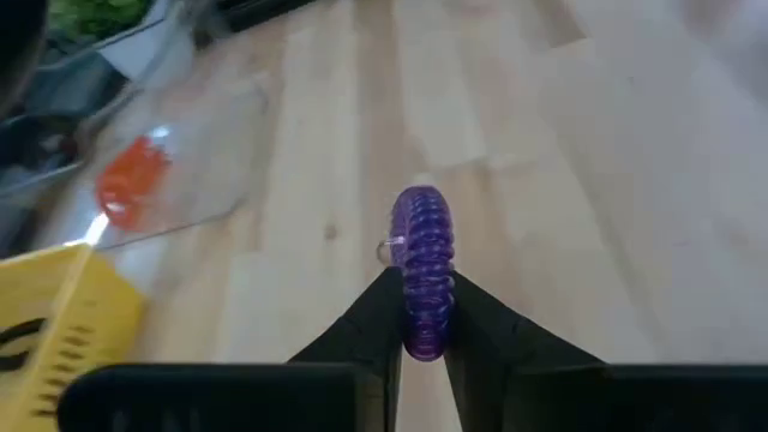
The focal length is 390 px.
- whats the distance to the purple keychain from the gripper fingers
[m]
- 0.025 m
- Along the approach direction, how far is the orange keychains past the fingertips in m?
- 0.215 m
- Is the gripper going to be short of the yellow tray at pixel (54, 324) even after moving 0.03 m in the direction it points? Write 1 for yes and 0 for no.
- 1
- Need to align with the yellow tray: what's my horizontal and vertical correction in m?
- left 0.181 m, down 0.062 m
